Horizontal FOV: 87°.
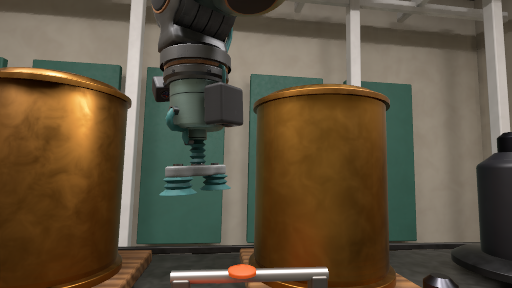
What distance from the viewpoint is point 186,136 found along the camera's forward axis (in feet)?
0.837

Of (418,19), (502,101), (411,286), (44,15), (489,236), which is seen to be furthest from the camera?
(418,19)

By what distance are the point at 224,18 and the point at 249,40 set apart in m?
4.274

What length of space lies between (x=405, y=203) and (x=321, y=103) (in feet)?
13.234

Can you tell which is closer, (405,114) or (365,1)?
(365,1)

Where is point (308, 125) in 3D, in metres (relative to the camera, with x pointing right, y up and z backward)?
(0.148, 0.052, -0.767)

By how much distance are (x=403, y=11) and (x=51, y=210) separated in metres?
4.729

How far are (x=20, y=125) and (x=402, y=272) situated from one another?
131.2 cm

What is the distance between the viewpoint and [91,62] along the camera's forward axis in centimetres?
393.4

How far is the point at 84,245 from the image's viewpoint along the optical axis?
73.8 centimetres

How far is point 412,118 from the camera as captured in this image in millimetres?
4235

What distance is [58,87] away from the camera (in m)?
0.714

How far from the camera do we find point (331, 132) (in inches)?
29.62

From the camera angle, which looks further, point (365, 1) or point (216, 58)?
point (365, 1)

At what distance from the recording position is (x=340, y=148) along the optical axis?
74.8 centimetres

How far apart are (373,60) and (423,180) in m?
2.123

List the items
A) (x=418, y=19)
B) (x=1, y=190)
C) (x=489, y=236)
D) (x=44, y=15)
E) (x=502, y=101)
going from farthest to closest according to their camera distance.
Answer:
(x=418, y=19)
(x=44, y=15)
(x=502, y=101)
(x=489, y=236)
(x=1, y=190)

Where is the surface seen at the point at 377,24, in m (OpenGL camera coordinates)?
(2.043, 2.010, -4.588)

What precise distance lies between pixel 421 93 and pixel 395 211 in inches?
80.52

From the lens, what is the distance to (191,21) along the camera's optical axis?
25.5 cm

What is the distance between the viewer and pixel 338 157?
0.745 m

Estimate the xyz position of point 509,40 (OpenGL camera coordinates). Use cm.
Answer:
(394.4, 161.0, -424.4)

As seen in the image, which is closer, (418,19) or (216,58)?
(216,58)
